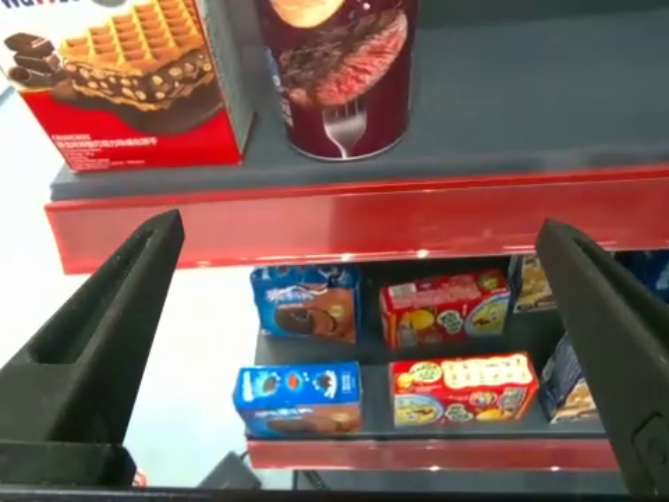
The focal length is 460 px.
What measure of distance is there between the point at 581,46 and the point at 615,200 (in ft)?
0.380

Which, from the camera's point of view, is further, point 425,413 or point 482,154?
point 425,413

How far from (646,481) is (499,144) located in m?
0.171

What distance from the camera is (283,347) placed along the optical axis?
1.791 ft

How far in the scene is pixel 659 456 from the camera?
7.9 cm

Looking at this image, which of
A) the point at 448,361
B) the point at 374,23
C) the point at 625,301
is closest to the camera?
the point at 625,301

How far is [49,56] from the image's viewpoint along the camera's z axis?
0.610ft

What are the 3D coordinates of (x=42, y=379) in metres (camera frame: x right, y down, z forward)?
(-0.049, 0.021, 0.074)

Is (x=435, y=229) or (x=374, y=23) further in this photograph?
(x=435, y=229)

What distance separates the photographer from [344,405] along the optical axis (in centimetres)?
44.0

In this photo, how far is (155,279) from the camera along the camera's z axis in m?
0.107

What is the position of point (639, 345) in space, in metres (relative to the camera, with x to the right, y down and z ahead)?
(0.056, 0.017, 0.085)

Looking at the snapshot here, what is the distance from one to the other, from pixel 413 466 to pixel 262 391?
18.9cm

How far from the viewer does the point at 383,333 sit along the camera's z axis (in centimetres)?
53.9

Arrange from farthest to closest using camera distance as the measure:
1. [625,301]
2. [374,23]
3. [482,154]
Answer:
[482,154] → [374,23] → [625,301]

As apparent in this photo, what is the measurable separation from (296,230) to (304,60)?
0.263ft

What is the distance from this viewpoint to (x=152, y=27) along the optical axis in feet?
0.586

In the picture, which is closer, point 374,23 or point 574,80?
point 374,23

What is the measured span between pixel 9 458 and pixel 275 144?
0.193 meters

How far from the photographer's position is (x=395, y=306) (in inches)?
19.11

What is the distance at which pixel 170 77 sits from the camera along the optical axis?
0.636ft

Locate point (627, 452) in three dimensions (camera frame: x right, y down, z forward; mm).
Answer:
(57, 39, 88)

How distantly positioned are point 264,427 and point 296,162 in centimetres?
34.0
